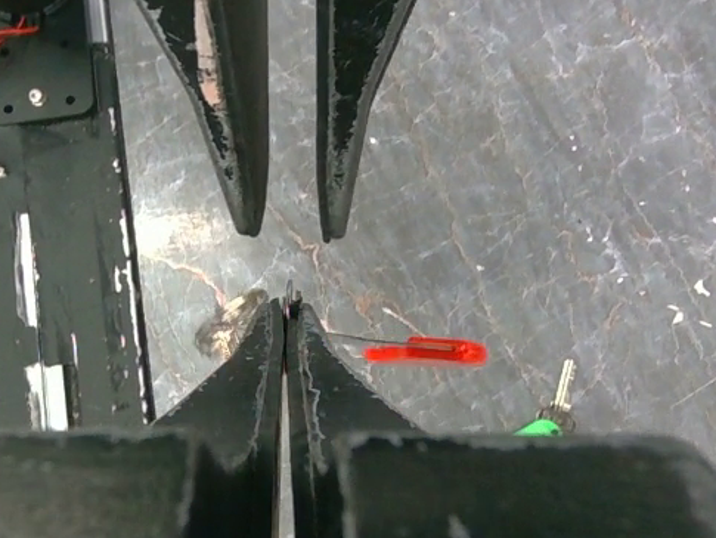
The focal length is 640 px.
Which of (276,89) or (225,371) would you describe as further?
(276,89)

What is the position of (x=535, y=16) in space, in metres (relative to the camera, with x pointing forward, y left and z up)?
(0.441, -0.119, 0.172)

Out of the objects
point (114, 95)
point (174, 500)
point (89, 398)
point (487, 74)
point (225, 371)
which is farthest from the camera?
point (487, 74)

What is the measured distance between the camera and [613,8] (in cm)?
44.8

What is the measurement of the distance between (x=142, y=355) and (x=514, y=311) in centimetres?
23.2

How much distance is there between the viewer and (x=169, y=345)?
0.383m

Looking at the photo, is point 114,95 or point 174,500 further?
point 114,95

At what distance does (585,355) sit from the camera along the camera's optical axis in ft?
1.349

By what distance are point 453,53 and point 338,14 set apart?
0.358 m

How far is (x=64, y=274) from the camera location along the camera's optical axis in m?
0.380

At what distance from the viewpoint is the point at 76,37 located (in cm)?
39.3

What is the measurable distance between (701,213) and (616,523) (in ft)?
1.490

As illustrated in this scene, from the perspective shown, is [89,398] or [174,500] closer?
[174,500]

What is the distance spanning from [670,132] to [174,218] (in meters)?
0.330

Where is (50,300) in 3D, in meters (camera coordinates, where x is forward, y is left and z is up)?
(0.377, 0.190, -0.020)

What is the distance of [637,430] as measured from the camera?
1.344ft

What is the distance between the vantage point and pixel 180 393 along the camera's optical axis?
38.0 centimetres

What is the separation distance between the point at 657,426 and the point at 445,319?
5.64 inches

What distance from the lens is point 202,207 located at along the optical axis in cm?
39.7

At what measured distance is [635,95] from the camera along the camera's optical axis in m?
0.441

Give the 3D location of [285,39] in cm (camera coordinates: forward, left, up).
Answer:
(41.9, 4.9, 15.4)

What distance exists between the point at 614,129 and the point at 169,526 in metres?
0.454

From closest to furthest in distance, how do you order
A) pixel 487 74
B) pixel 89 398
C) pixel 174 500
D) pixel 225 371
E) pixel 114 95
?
pixel 174 500 < pixel 225 371 < pixel 89 398 < pixel 114 95 < pixel 487 74
